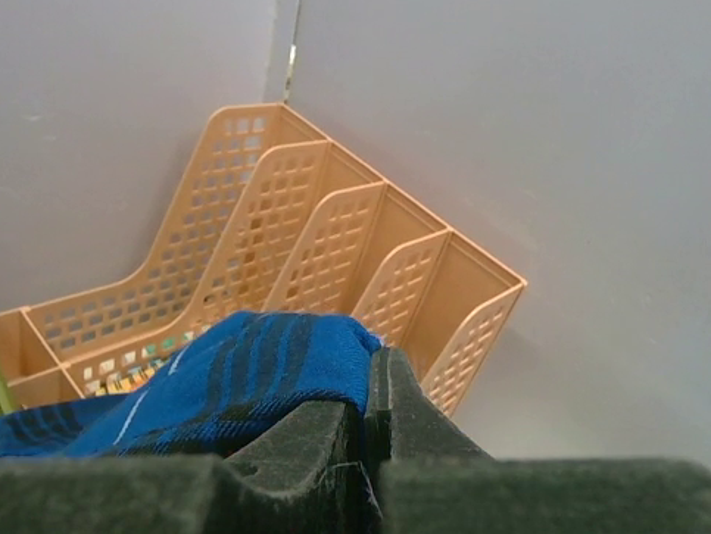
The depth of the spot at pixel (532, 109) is 47.6 cm.
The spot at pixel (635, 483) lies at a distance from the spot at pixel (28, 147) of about 56.6 cm.
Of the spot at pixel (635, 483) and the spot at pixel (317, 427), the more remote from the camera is the spot at pixel (317, 427).
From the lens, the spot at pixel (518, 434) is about 56.9 cm away.
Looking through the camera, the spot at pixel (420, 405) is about 9.8 cm away.
